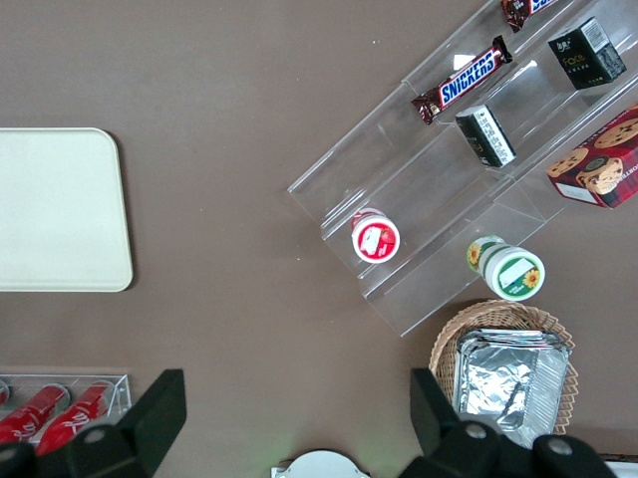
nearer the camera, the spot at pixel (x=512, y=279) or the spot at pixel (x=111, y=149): the spot at pixel (x=512, y=279)
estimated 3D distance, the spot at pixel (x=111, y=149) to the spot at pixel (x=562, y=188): 24.7 in
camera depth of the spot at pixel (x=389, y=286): 23.6 in
